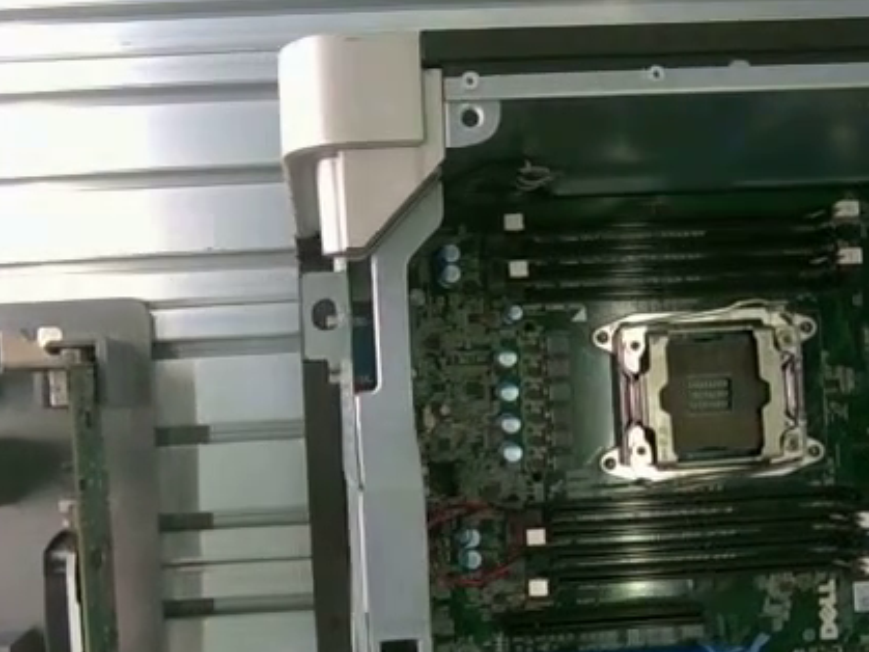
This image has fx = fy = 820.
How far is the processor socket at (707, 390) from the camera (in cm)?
37.4
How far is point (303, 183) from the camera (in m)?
0.243
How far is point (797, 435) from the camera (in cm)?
36.0
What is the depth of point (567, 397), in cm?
35.8
